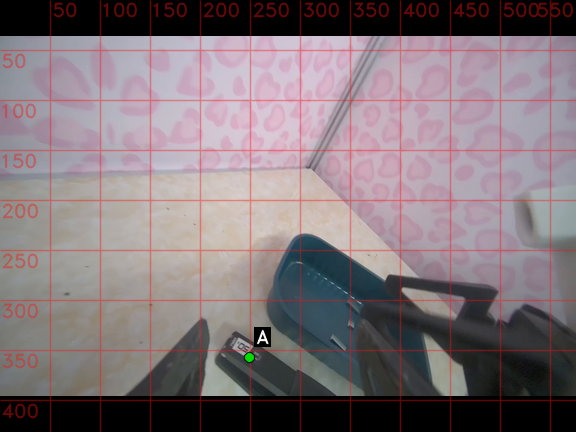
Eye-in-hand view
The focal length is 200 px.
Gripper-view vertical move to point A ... down
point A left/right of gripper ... left
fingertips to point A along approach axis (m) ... 0.08
